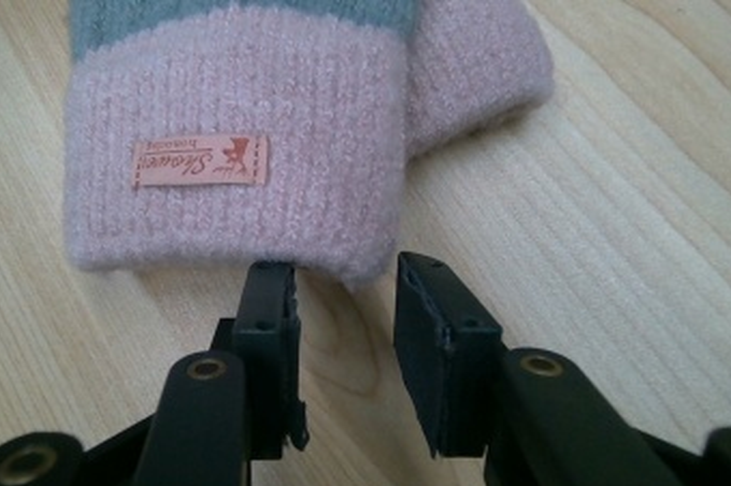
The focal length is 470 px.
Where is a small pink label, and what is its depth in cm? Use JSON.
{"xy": [216, 158], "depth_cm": 10.6}
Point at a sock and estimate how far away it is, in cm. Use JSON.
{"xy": [271, 72], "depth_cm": 10.8}
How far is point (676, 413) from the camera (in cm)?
10.8
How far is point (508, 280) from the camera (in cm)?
11.6
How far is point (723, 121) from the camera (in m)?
0.115
